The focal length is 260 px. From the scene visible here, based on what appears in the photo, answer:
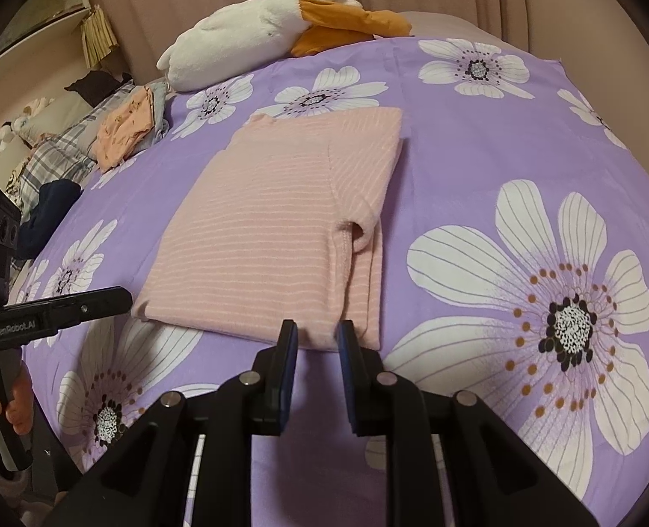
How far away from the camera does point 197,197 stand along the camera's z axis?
0.212 m

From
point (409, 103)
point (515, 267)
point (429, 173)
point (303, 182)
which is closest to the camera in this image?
point (515, 267)

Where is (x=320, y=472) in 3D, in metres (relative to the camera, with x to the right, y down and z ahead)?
(-0.001, 0.101, 0.098)

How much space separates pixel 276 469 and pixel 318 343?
0.073 m

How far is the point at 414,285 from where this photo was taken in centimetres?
14.8

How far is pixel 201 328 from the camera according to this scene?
0.150 meters

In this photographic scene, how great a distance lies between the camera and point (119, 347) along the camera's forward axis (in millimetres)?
166

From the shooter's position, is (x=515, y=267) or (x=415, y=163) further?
(x=415, y=163)

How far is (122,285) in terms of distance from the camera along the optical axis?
213 mm

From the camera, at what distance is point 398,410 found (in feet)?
0.206

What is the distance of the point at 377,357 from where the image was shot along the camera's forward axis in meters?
0.093

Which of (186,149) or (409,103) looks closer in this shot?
(409,103)

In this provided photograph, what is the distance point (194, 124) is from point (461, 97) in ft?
1.794

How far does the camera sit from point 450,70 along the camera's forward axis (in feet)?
1.160

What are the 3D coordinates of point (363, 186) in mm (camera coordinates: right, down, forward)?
(25, -49, 160)

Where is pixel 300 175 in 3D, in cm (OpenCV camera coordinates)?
(-1.7, -6.5, 18.7)

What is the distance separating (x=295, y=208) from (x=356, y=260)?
5.4cm

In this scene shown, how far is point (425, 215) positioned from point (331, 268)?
8.6cm

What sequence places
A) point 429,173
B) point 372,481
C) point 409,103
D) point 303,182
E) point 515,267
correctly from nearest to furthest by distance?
point 372,481
point 515,267
point 303,182
point 429,173
point 409,103

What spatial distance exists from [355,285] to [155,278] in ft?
0.509

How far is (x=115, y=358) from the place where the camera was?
161mm

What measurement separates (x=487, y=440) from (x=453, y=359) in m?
0.070

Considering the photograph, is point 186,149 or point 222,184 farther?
point 186,149
